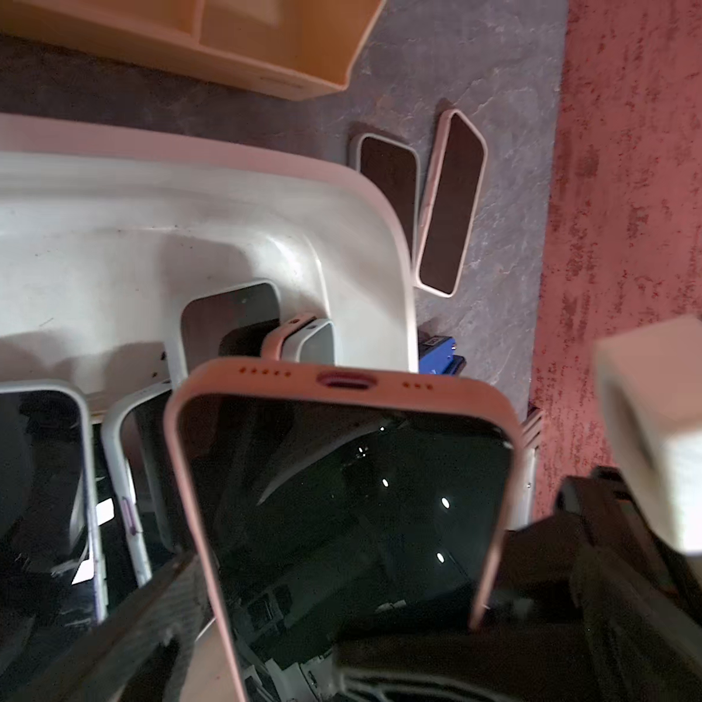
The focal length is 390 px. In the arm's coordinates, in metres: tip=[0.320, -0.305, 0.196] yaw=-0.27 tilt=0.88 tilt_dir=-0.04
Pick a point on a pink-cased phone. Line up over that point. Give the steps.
Pink-cased phone: pixel (227, 376)
Where the gripper would land: (150, 397)
Gap right in the image ≈ -0.022 m, ignoring height (the point only appears right of the landing spot because of the viewpoint)
Gap up in the image ≈ 0.047 m
Image right, in the arm's axes = (cos(yaw), sin(yaw)) = (cos(-0.27), sin(-0.27)) = (0.964, -0.267)
Image up, in the arm's axes = (-sin(yaw), cos(yaw)) = (0.267, 0.964)
Move = gap right * image right + gap up * image up = -0.022 * (0.964, -0.267) + 0.047 * (0.267, 0.964) = (-0.009, 0.051) m
Goal = tip + move = (0.320, -0.305) + (-0.009, 0.051) = (0.311, -0.254) m
Length of the move = sqrt((-0.009)^2 + 0.051^2) = 0.052 m
Already lined up (within 0.02 m)? 0.052 >= 0.02, so no
